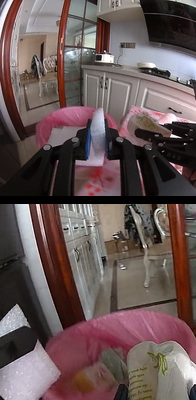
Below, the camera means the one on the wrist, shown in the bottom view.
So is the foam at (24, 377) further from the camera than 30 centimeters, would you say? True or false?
false
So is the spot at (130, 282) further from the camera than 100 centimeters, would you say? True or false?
true
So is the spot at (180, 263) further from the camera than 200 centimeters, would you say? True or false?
false
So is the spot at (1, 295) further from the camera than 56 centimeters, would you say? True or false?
true
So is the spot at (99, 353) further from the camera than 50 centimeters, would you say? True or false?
false
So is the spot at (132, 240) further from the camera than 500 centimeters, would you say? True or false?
false
